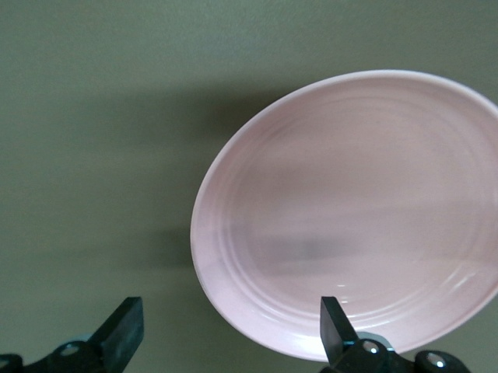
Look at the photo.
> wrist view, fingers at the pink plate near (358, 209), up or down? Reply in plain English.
Up, as the camera sees it.
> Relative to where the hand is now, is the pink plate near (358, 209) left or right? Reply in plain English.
Confirmed: right.
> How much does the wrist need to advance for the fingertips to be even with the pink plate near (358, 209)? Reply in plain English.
Close to 3.1 cm.
